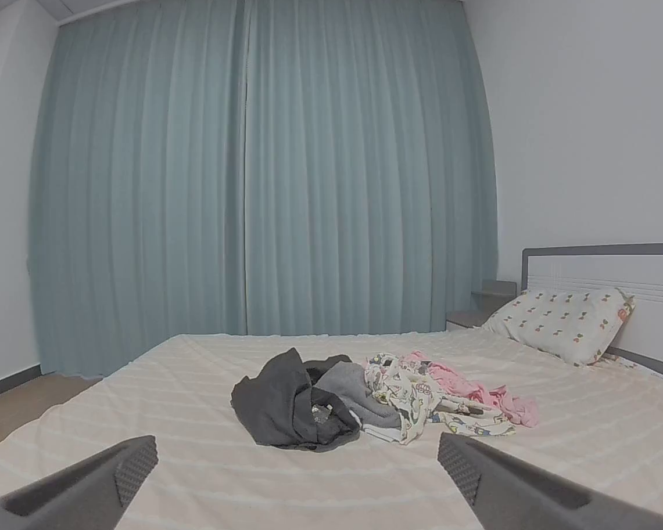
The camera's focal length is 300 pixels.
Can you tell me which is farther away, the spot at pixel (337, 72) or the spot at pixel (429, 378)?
spot at pixel (337, 72)

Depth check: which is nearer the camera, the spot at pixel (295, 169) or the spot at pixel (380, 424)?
spot at pixel (380, 424)

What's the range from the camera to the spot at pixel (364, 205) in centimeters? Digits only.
184.9

